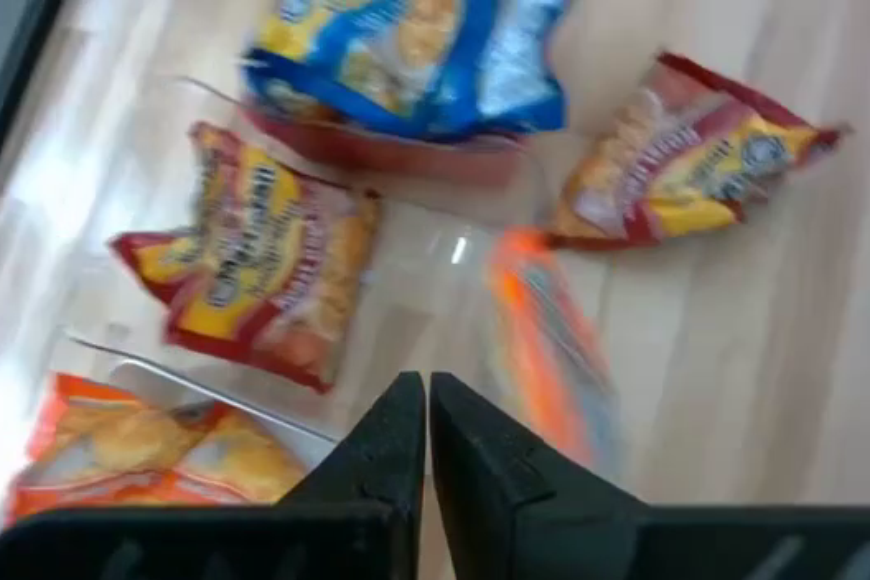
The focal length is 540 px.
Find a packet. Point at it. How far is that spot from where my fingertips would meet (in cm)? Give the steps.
Where the fingertips would meet: pixel (426, 395), depth ≈ 11.0 cm
Packet: pixel (699, 150), depth ≈ 30.0 cm
Ahead = object depth - fingertip depth = 30.0 - 11.0 = 19.0 cm
Right of the fingertips ≈ 17.3 cm
Down from the fingertips ≈ -10.5 cm
Total distance = √(ahead² + right² + down²) = √(19.0² + 17.3² + (-10.5)²) = 27.8 cm
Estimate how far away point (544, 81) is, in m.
0.270
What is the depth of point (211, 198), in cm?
30.6
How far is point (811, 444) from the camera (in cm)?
28.7
